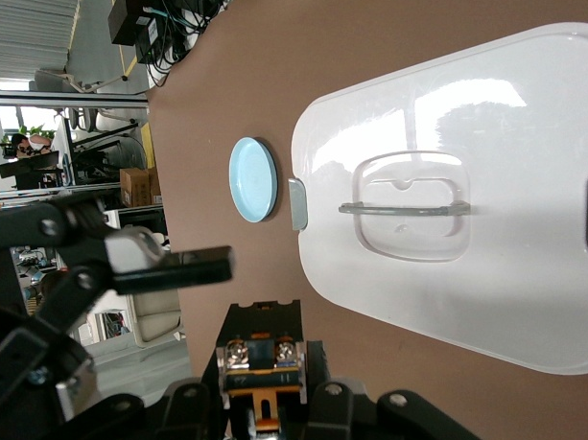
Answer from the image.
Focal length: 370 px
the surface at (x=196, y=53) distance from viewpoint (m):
0.997
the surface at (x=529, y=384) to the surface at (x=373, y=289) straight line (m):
0.221
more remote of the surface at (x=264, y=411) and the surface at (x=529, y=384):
surface at (x=529, y=384)
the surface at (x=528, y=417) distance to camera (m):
0.424
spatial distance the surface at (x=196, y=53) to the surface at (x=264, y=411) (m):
1.044
